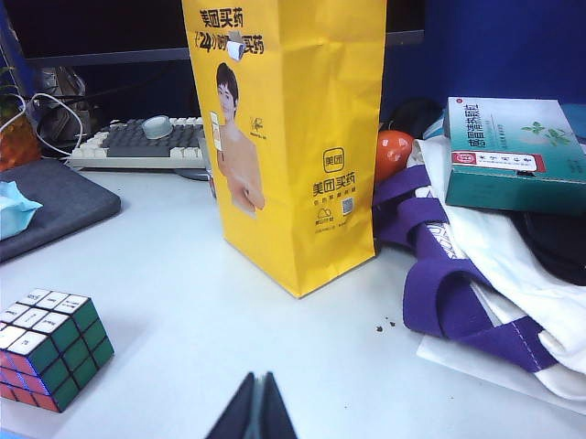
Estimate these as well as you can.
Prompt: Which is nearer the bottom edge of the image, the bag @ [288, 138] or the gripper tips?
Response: The gripper tips are nearer the bottom of the image than the bag @ [288, 138].

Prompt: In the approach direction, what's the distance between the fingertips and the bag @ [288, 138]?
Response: Still 9.0 inches.

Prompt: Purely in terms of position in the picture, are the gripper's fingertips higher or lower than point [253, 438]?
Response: In the picture, the gripper's fingertips appear higher than point [253, 438].

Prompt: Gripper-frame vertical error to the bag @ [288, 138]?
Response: The gripper should go 1.1 inches down.

